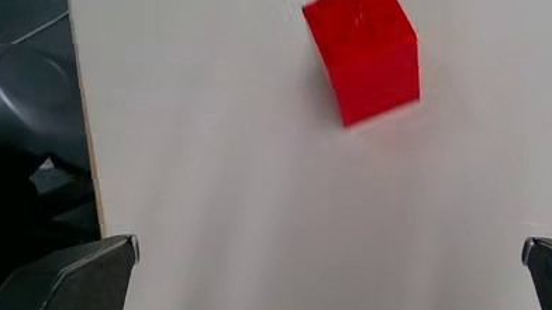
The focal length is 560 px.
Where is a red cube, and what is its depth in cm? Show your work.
Location: (364, 33)
Endpoints: (325, 64), (415, 31)
Span in the image = sqrt((415 - 325)^2 + (64 - 31)^2) = 96 px
Real span: about 2.9 cm
Distance from the camera = focal length * real span / span in the image = 560 * 2.9 / 96 = 16.9 cm
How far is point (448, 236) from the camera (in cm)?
18.6
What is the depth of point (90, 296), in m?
0.081
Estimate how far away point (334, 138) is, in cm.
21.2
